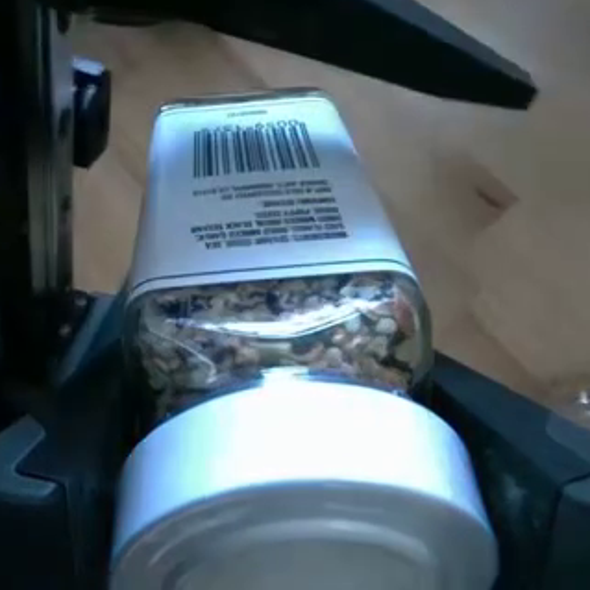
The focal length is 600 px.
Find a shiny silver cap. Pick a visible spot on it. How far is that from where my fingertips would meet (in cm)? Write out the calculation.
Where the fingertips would meet: pixel (274, 360), depth: about 10.9 cm
Shiny silver cap: pixel (298, 489), depth: about 5.8 cm
Forward = object depth - fingertip depth = 5.8 - 10.9 = -5.1 cm
Right of the fingertips: about -0.3 cm
Down from the fingertips: about 0.4 cm
Straight-line distance = sqrt(forward^2 + right^2 + down^2) = sqrt((-5.1)^2 + (-0.3)^2 + 0.4^2) = 5.1 cm
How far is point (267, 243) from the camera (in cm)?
8.8
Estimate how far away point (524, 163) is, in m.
0.289
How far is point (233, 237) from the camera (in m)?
0.089
